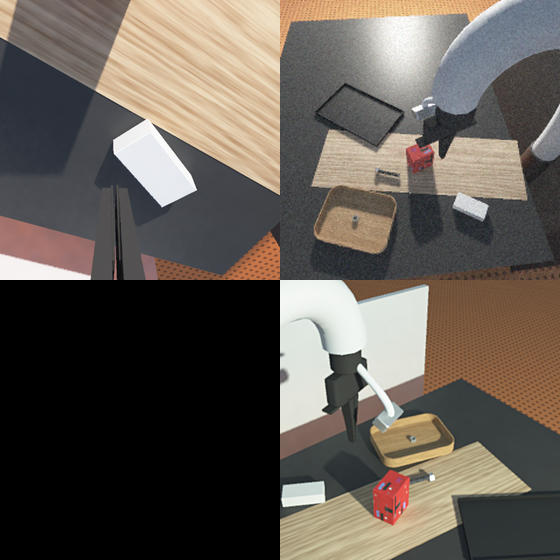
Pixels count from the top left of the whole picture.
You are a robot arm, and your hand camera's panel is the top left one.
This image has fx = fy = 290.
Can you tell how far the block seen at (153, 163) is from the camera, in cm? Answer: 28.9
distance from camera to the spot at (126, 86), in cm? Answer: 27.1
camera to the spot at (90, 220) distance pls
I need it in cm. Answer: 36.5
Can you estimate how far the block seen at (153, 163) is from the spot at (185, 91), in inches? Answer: 3.0
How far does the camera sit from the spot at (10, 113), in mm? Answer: 273
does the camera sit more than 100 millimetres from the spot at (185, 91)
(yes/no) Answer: Yes
